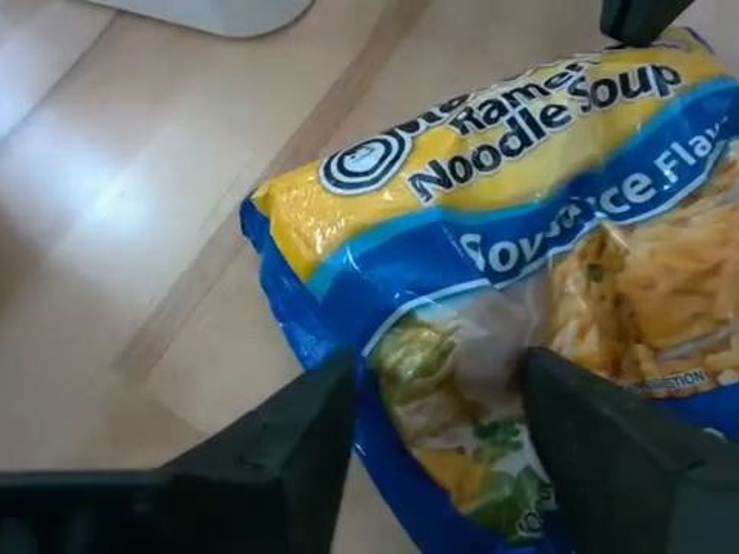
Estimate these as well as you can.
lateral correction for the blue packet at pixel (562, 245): right
